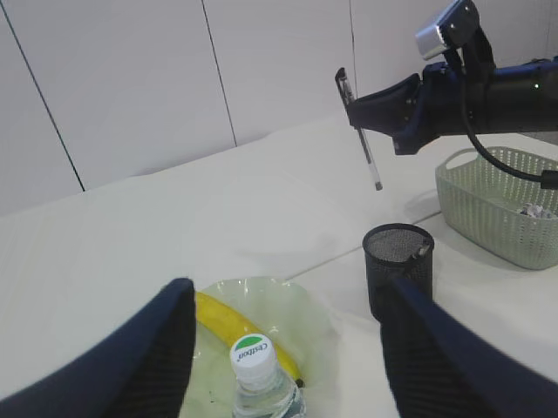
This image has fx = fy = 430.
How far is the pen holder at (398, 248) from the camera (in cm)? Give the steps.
True size ≈ 7.4 cm
Edges: (366, 274), (431, 266)
Apparent size = √((431 − 366)² + (274 − 266)²) = 65 px
Distance = focal length × true size ÷ apparent size = 430 × 7.4 ÷ 65 = 49.0 cm
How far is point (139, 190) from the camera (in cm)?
98.4
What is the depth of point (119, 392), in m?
0.068
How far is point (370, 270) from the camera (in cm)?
51.2
